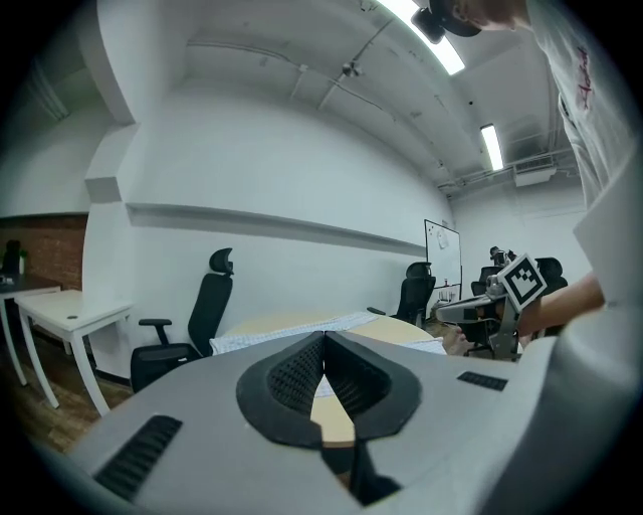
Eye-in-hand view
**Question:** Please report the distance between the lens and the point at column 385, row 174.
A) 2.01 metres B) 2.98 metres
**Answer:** A) 2.01 metres

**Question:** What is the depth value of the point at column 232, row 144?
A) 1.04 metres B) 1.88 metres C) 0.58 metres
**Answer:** A) 1.04 metres

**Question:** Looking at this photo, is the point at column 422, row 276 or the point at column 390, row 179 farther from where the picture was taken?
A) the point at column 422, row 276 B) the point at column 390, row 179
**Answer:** B) the point at column 390, row 179

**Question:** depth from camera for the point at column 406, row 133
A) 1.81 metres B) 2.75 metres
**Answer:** A) 1.81 metres

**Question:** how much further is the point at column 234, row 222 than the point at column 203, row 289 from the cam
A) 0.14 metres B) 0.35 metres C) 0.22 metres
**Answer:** C) 0.22 metres

